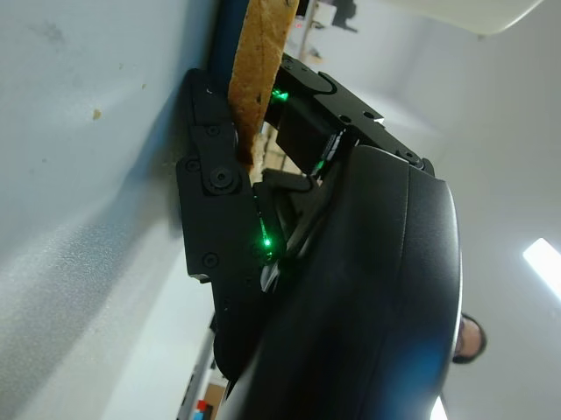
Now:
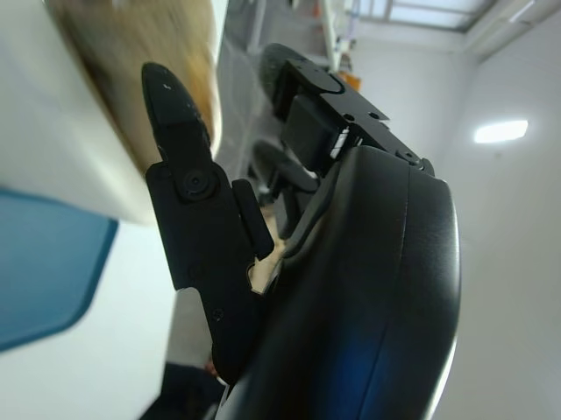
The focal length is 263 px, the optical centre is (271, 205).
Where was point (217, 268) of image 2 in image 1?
on the gripper
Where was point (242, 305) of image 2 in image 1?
on the gripper
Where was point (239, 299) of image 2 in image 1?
on the gripper
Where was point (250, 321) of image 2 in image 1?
on the gripper
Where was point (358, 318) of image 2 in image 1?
on the gripper
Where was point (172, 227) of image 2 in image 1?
on the gripper
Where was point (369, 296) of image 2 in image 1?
on the gripper
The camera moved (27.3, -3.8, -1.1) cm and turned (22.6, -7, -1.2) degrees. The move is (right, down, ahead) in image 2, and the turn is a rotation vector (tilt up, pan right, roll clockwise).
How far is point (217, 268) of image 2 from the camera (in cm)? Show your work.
In image 1: it moves with the camera, so can't triangulate
Depth by eye ≈ 7.3 cm
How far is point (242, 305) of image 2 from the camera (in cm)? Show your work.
In image 1: it moves with the camera, so can't triangulate
Depth by eye ≈ 7.2 cm
